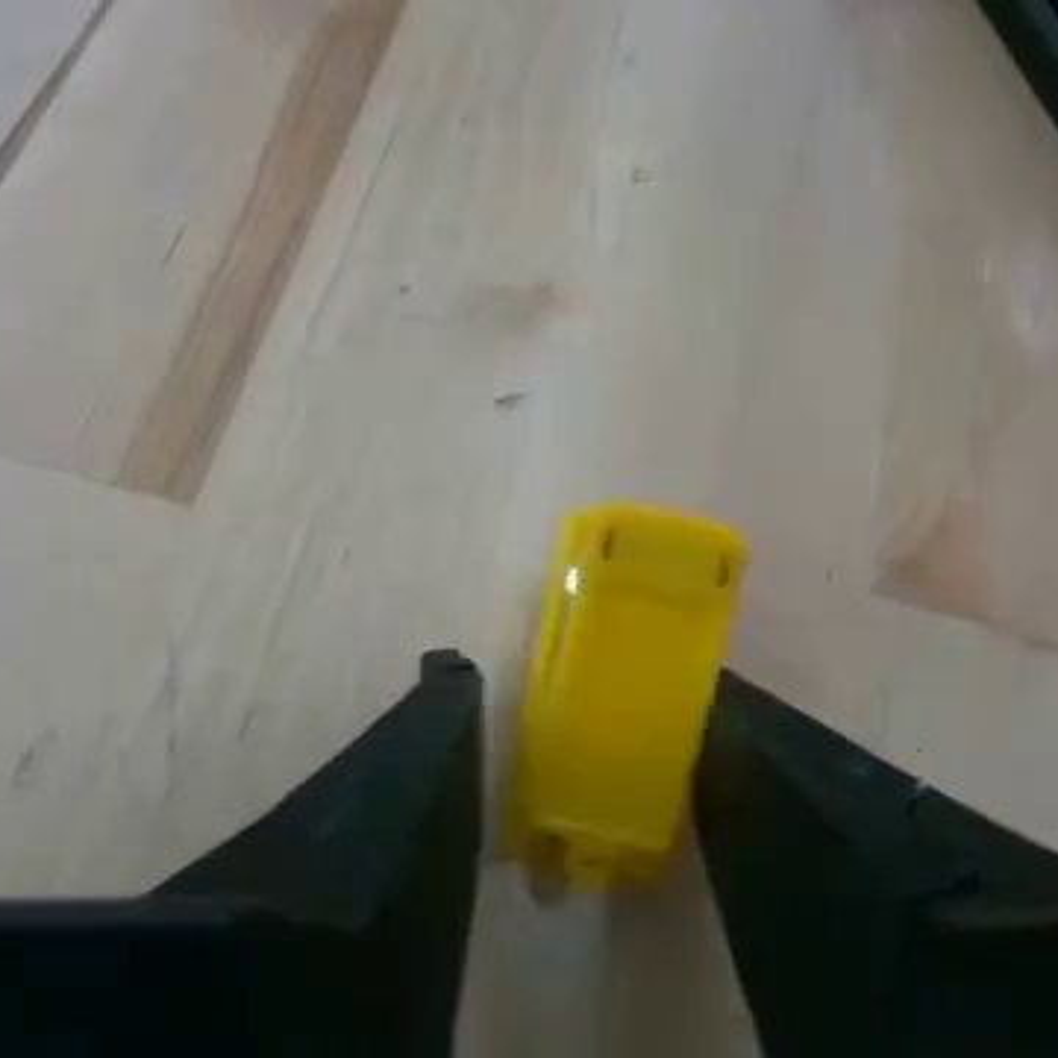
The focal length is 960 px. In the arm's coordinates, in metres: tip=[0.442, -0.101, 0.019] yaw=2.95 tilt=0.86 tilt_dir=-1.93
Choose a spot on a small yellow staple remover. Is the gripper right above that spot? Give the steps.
Small yellow staple remover: at (627, 636)
Spot straight below the gripper: (590, 703)
Offset right in the picture ≈ 0.001 m
Offset up in the picture ≈ 0.004 m
Picture right, in the arm's axes = (cos(yaw), sin(yaw)) = (cos(2.95), sin(2.95)) = (-0.982, 0.190)
Picture up, in the arm's axes = (-sin(yaw), cos(yaw)) = (-0.190, -0.982)
Move = offset right × picture right + offset up × picture up = 0.001 × (-0.982, 0.190) + 0.004 × (-0.190, -0.982) = (-0.002, -0.004) m
New position = tip + move = (0.442, -0.101) + (-0.002, -0.004) = (0.440, -0.105) m
Distance to move = √((-0.002)² + (-0.004)²) = 0.004 m
Lined up (within 0.02 m)? 0.004 < 0.02, so yes
